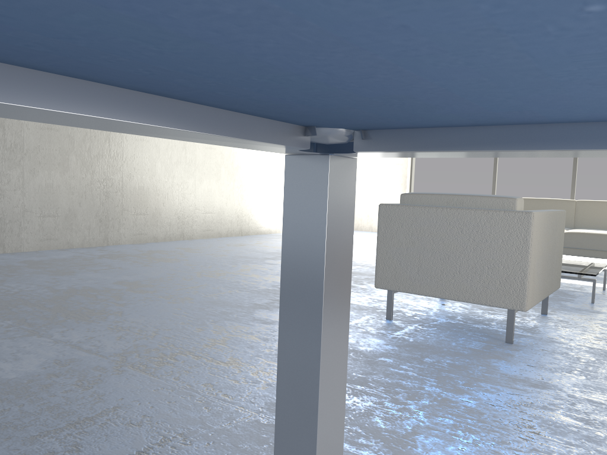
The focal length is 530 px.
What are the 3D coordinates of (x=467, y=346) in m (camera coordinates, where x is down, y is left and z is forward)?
(0.52, -0.71, 2.27)

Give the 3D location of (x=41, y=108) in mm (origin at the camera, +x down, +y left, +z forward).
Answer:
(-114, 251, 504)

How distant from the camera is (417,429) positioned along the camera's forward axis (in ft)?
4.78

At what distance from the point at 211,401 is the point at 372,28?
57.1 inches

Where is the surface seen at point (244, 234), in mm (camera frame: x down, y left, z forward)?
(90, 782, 6968)

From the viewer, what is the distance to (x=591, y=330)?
8.66 feet

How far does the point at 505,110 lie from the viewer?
62cm

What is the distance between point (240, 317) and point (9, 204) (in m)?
2.95

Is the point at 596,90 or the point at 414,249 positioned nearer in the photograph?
the point at 596,90

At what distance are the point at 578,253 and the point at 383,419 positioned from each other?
12.7 ft

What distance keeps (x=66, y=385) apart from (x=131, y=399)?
251mm

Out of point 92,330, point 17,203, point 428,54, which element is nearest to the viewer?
point 428,54

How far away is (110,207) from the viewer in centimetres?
529

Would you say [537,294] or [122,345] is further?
[537,294]

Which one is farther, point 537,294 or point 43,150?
point 43,150

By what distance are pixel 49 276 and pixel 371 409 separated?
2700 mm

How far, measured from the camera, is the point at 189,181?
20.1ft

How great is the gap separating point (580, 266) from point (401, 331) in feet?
6.21

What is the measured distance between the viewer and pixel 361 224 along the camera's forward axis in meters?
8.65

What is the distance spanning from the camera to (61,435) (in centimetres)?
134

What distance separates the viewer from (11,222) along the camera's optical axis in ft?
14.8

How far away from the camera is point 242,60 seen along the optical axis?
0.43 meters

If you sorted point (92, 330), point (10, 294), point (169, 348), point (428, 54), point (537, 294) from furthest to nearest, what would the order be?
point (10, 294) > point (537, 294) > point (92, 330) > point (169, 348) > point (428, 54)
